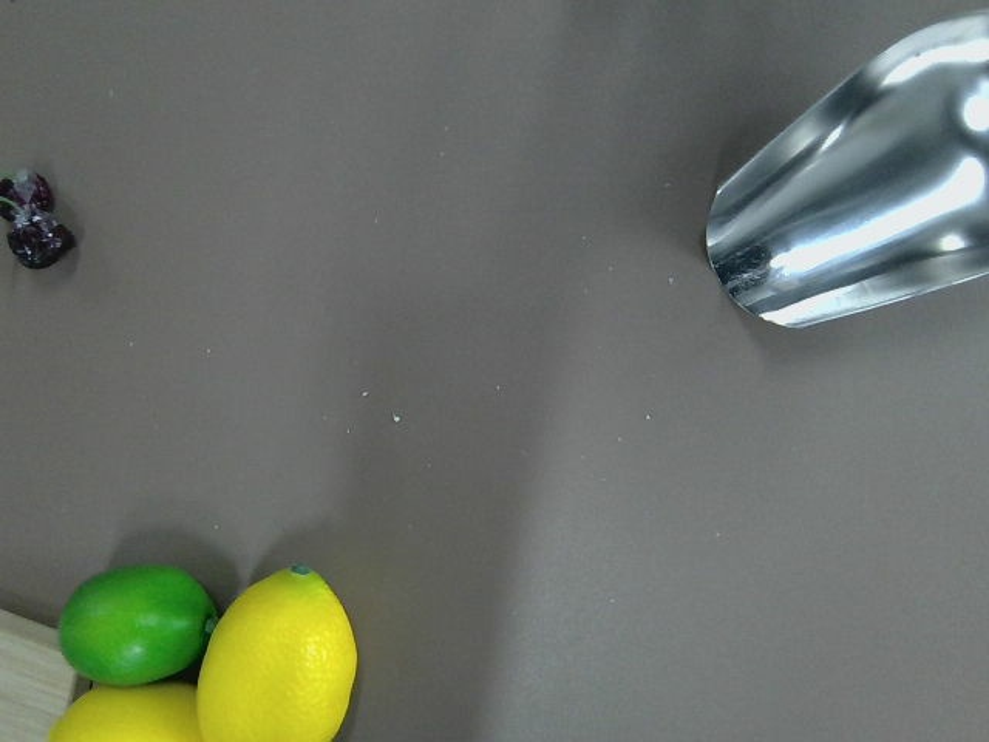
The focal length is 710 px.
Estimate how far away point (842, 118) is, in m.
0.297
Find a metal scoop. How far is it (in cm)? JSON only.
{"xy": [864, 203], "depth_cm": 29.8}
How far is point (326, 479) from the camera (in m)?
0.350
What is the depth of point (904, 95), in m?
0.290
